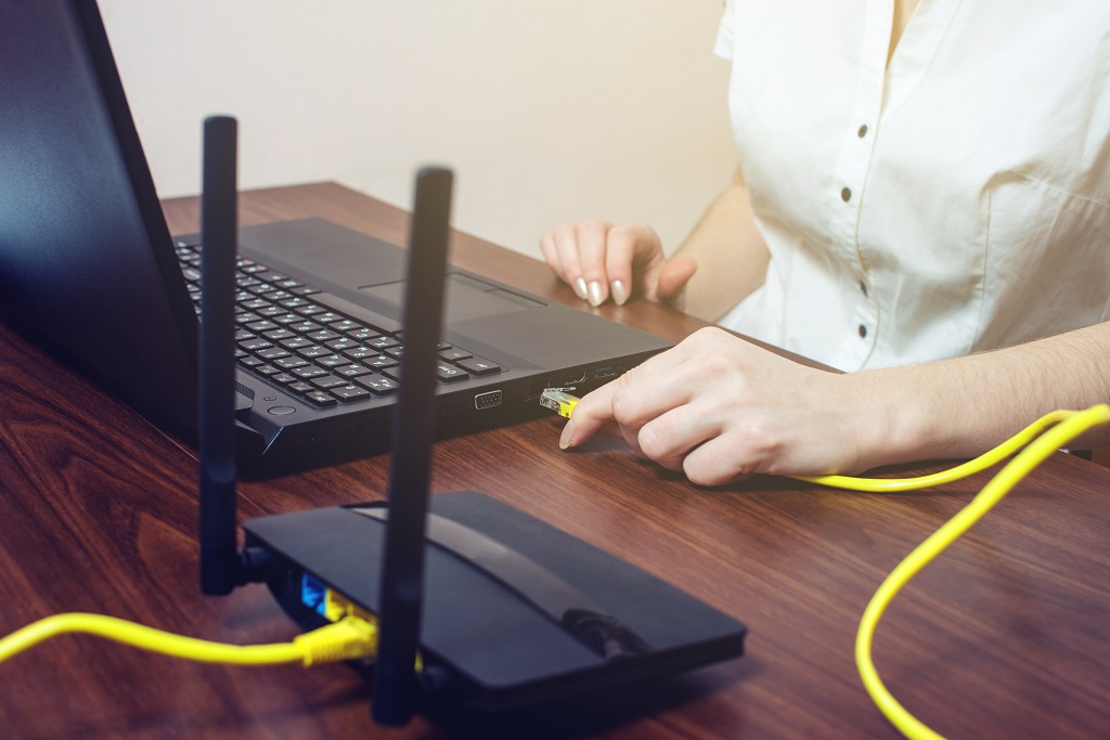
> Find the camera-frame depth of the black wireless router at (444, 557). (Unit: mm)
602 mm
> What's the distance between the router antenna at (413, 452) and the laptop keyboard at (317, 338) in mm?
358 mm
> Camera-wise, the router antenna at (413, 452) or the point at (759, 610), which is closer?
the router antenna at (413, 452)
